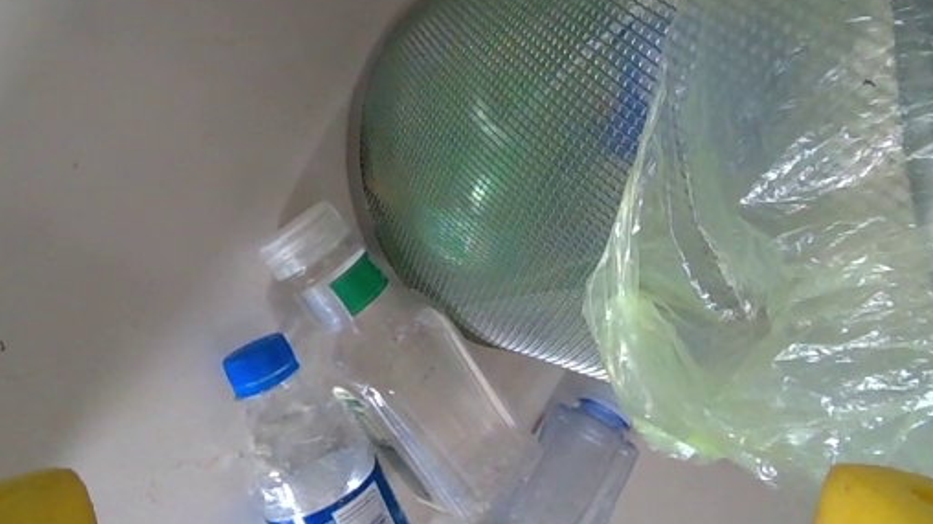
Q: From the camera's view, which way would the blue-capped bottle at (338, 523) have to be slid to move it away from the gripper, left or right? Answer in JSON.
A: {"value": "left"}
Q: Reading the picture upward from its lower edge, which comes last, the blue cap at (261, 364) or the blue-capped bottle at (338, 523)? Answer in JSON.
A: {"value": "the blue cap"}
